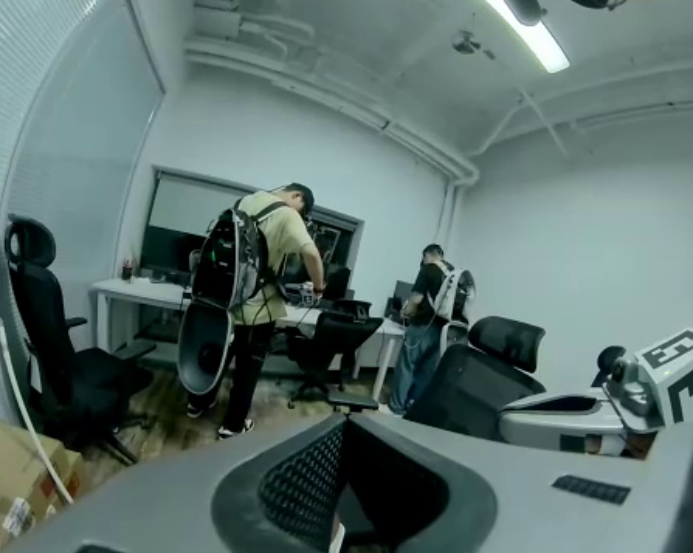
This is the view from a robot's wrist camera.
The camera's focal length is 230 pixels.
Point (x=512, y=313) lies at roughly 216 cm from the camera.
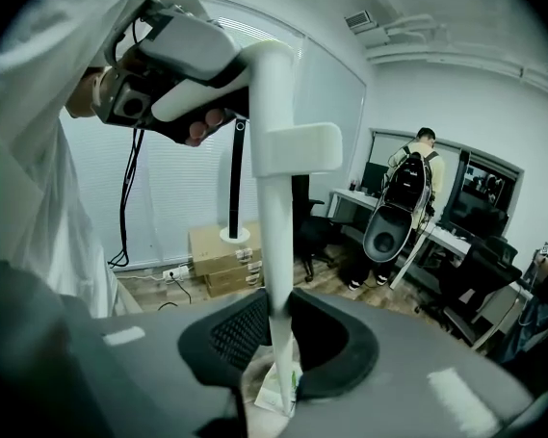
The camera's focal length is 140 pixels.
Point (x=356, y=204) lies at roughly 240 cm from the camera.
